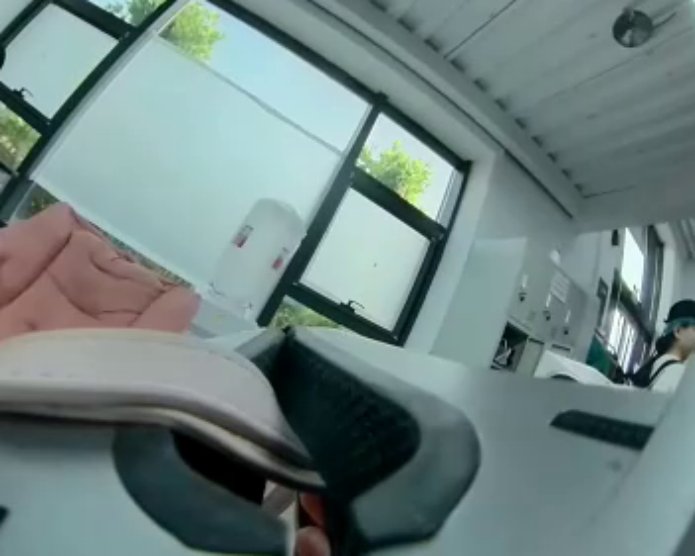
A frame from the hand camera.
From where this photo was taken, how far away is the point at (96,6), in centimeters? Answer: 105.5 centimeters
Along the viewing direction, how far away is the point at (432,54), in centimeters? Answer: 181.2 centimeters
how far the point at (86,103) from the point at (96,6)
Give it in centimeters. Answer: 82.9 centimeters
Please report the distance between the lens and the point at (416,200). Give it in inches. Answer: 94.1 inches
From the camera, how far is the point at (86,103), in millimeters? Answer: 1220 millimeters
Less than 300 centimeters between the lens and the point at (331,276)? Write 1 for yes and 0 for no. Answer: 1
